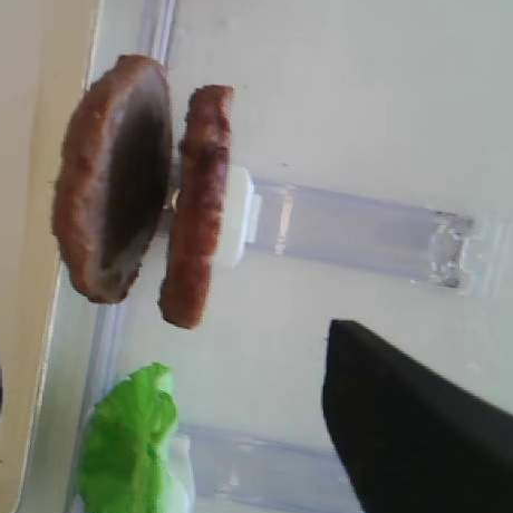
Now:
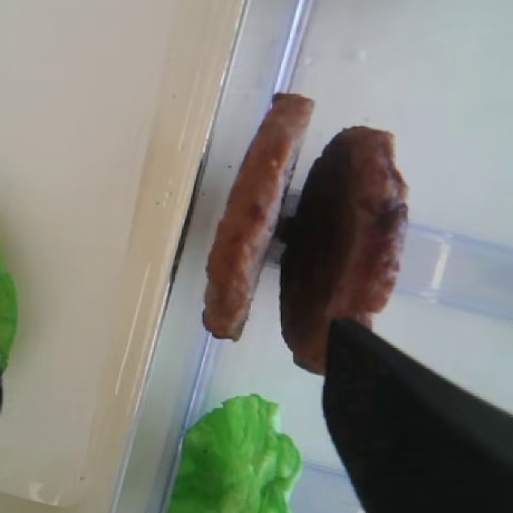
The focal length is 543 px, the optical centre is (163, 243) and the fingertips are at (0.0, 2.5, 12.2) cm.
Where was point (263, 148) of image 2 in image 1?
[89, 103]
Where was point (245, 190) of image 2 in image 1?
[74, 144]
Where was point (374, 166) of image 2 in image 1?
[199, 116]
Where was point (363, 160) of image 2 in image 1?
[192, 111]
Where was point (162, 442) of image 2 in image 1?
[76, 418]
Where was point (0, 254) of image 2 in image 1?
out of view
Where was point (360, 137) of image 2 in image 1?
[199, 93]
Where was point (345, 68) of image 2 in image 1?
[216, 34]
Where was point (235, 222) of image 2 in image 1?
[67, 176]
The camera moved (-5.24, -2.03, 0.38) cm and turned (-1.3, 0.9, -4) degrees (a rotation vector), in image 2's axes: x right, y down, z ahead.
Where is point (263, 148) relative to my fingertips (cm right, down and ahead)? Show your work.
Match in image 1: (89, 103)
Lens distortion: small
Corrected for the turn = (89, 103) rotated by (1.3, -0.9, 4) degrees = (90, 84)
Disparity in x = 90 - 263 = -173 px
Pixels from centre = 90 - 163 = -73 px
Depth = (focal length × move right - pixels from centre × move ahead) / disparity = (543 × (-5.24) - (-73) × 0.38) / (-173) = (-2845.32 - (-27.74)) / (-173) = -2817.58 / (-173) = 16.3 cm
Right of the camera = (x - centre x) × depth / focal length = (263 - 163) × 16.3 / 543 = 3.0 cm
Down from the camera = (y - centre y) × depth / focal length = (148 - 243) × 16.3 / 543 = -2.9 cm
From the fingertips = (right, down, depth) - fingertips = (3.0, -2.9, 16.3) - (0.0, 2.5, 12.2) = (3.0, -5.4, 4.1) cm
Would the fingertips close on that exact spot? no
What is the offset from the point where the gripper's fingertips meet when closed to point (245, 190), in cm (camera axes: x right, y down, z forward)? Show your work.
Match in image 1: (74, 144)
Lens distortion: small
Corrected for the turn = (74, 144) rotated by (1.3, -0.9, 4) degrees = (72, 125)
Disparity in x = 72 - 245 = -173 px
Pixels from centre = 72 - 163 = -91 px
Depth = (focal length × move right - pixels from centre × move ahead) / disparity = (543 × (-5.24) - (-91) × 0.38) / (-173) = (-2845.32 - (-34.58)) / (-173) = -2810.74 / (-173) = 16.2 cm
Right of the camera = (x - centre x) × depth / focal length = (245 - 163) × 16.2 / 543 = 2.4 cm
Down from the camera = (y - centre y) × depth / focal length = (190 - 243) × 16.2 / 543 = -1.6 cm
From the fingertips = (right, down, depth) - fingertips = (2.4, -1.6, 16.2) - (0.0, 2.5, 12.2) = (2.4, -4.1, 4.0) cm
Would the fingertips close on that exact spot? no
